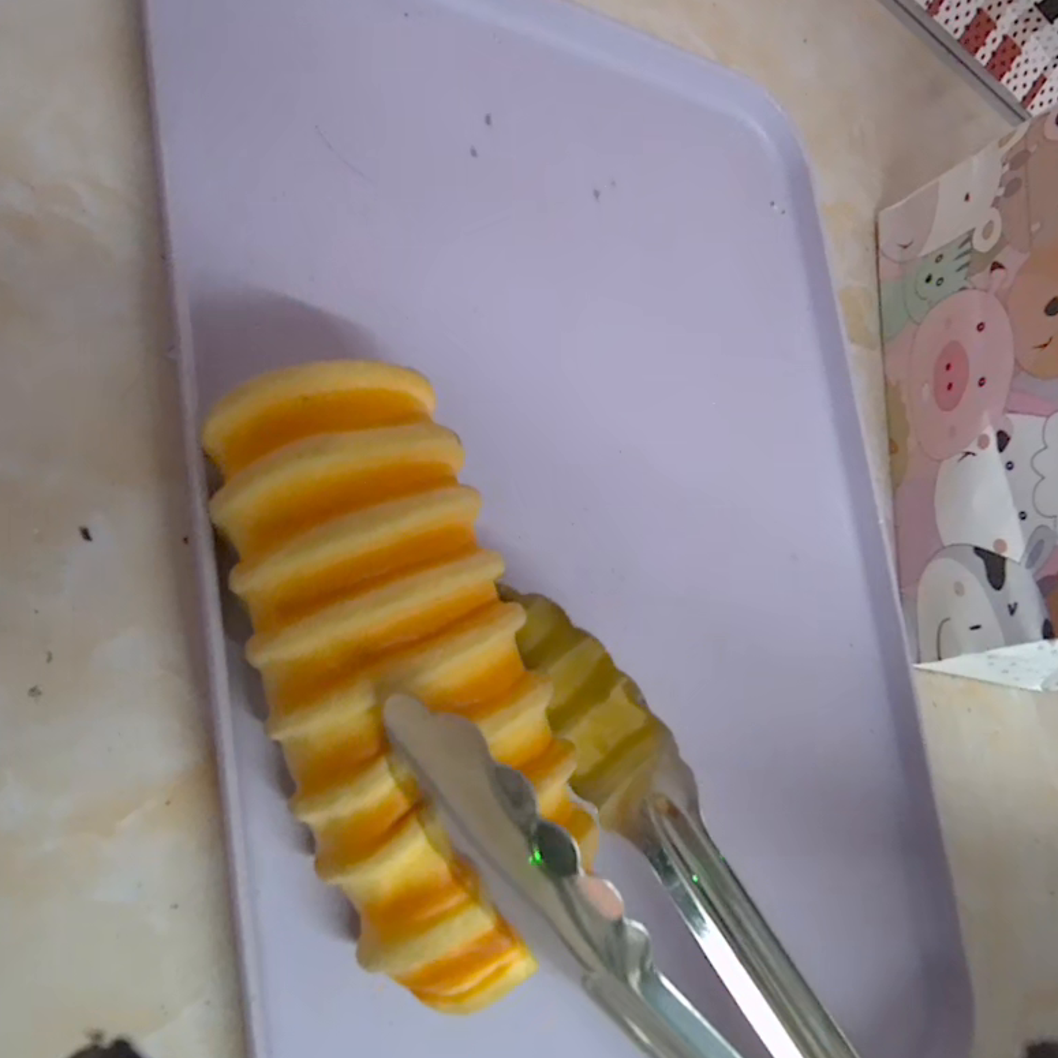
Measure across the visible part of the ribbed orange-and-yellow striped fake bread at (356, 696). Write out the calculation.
Actual size ≈ 5.7 cm
Endpoints: (268, 726), (516, 643)
Size in pixels = √((516 - 268)² + (726 - 643)²) = 262 px
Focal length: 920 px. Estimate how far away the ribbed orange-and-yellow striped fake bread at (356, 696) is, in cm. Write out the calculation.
Depth = focal length · actual size / size in pixels = 920 · 5.7 / 262 = 20.0 cm
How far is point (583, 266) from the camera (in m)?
0.317
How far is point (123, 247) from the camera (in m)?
0.225
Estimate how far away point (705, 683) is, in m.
0.314
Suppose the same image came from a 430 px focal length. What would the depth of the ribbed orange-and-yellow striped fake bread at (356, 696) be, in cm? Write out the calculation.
Depth = focal length · actual size / size in pixels = 430 · 5.7 / 262 = 9.4 cm
